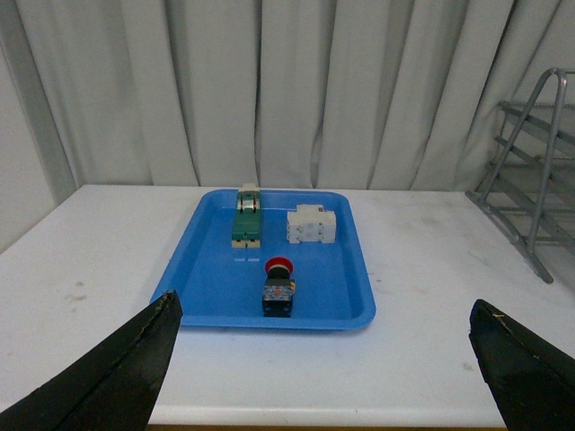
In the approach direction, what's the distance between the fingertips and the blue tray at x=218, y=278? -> Roughly 31.7 centimetres ahead of the tips.
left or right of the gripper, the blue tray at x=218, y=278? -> For the blue tray at x=218, y=278, it's left.
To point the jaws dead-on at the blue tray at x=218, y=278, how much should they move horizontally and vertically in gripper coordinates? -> Move the gripper 10.4 centimetres left and 25.2 centimetres down.
